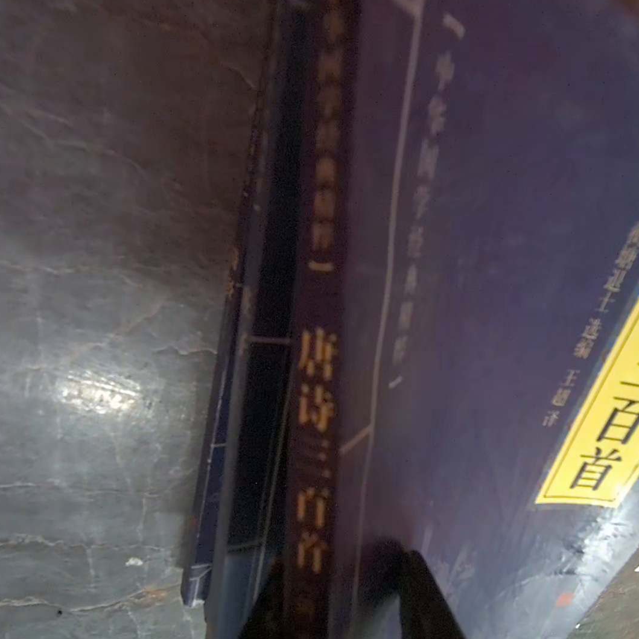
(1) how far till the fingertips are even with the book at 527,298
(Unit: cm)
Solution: 1.9 cm
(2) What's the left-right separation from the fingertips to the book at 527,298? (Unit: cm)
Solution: right by 3.8 cm
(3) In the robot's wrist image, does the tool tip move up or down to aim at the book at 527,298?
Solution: up
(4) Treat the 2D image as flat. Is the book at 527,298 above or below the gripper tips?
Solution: above
